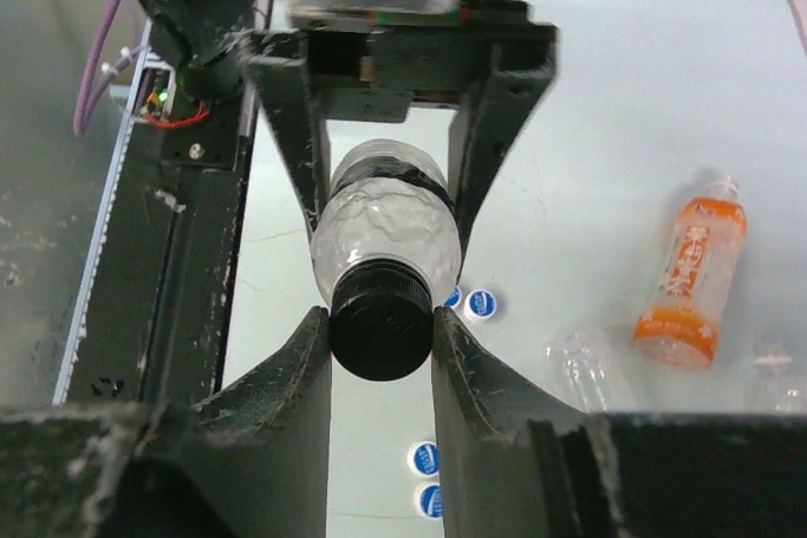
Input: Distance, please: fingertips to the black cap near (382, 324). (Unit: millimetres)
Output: about 4mm
